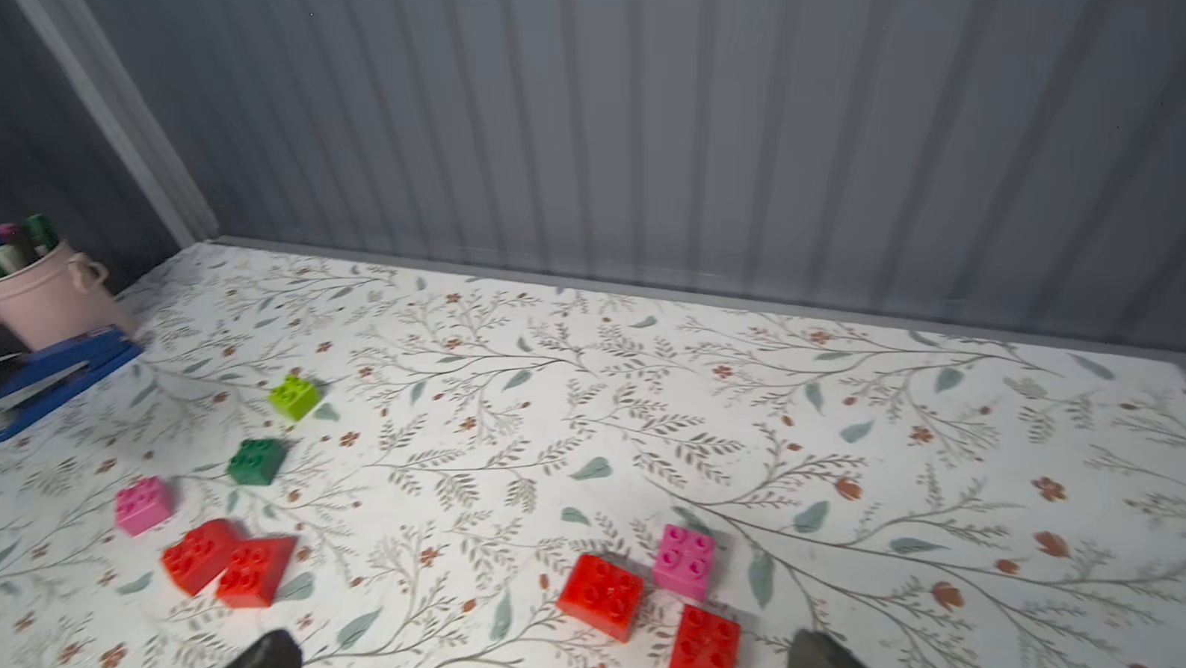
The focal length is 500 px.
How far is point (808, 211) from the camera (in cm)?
43.3
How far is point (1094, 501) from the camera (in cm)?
31.7
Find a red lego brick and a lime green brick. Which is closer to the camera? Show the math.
Red lego brick: at (598, 600), depth ≈ 29.9 cm
Lime green brick: at (295, 397), depth ≈ 46.7 cm
Comparison: 29.9 < 46.7
Closer: red lego brick
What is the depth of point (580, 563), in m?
0.321
